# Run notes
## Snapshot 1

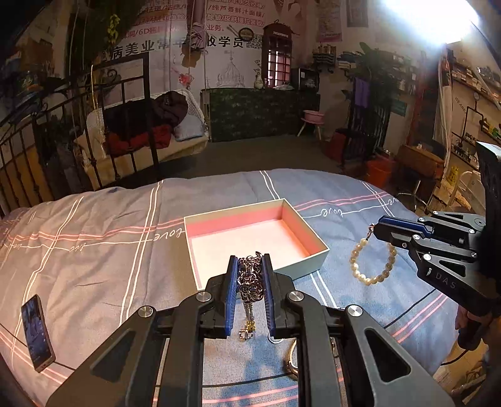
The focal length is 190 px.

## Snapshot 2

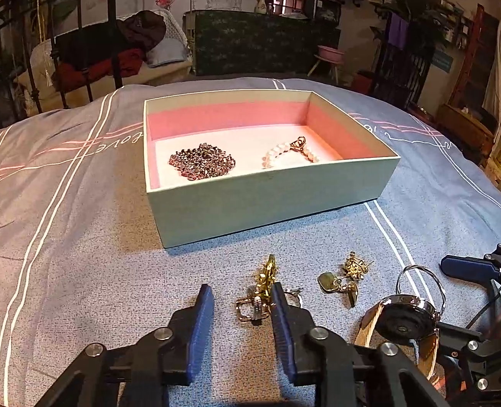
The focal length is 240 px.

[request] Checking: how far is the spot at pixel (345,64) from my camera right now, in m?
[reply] Its depth is about 2.555 meters.
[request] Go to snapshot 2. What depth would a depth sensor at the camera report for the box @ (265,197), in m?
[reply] I'd estimate 0.145 meters.
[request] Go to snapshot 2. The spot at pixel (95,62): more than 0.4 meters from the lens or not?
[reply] yes
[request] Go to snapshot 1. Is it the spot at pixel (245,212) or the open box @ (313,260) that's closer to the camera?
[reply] It's the open box @ (313,260).
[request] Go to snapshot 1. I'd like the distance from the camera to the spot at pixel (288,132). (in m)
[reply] I'd say 2.807 meters.
